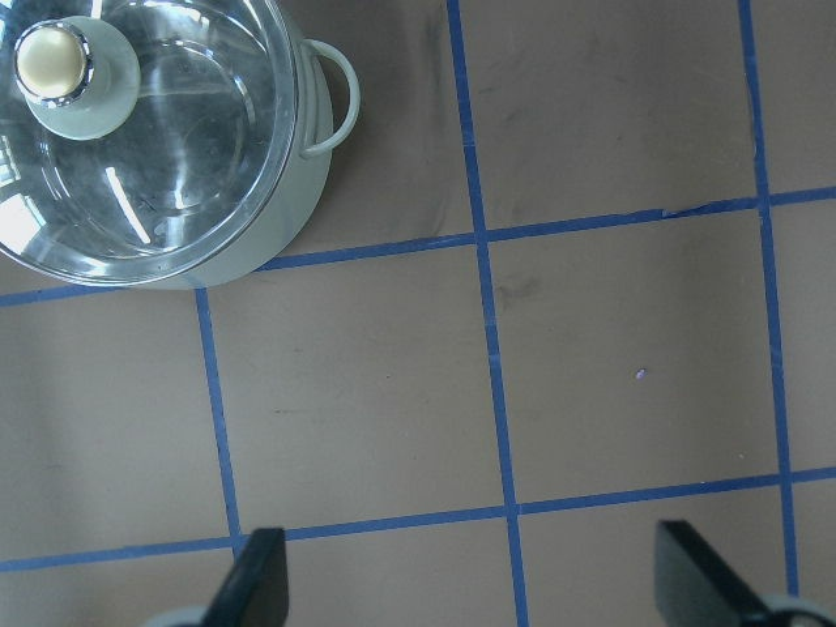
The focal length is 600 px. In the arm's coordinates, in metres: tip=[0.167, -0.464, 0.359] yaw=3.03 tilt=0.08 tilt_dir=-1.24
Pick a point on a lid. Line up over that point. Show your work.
Lid: at (146, 140)
Where the gripper would land: (451, 372)
Gap right in the image ≈ -0.211 m
Gap up in the image ≈ 0.177 m
Image right, in the arm's axes = (cos(yaw), sin(yaw)) = (cos(3.03), sin(3.03)) = (-0.994, 0.111)
Image up, in the arm's axes = (-sin(yaw), cos(yaw)) = (-0.111, -0.994)
Move = gap right × image right + gap up × image up = -0.211 × (-0.994, 0.111) + 0.177 × (-0.111, -0.994) = (0.190, -0.199) m
New position = tip + move = (0.167, -0.464) + (0.190, -0.199) = (0.357, -0.663) m
Length of the move = √(0.190² + (-0.199)²) = 0.275 m
Lined up before the move (within 0.02 m)? 0.275 ≥ 0.02, so no
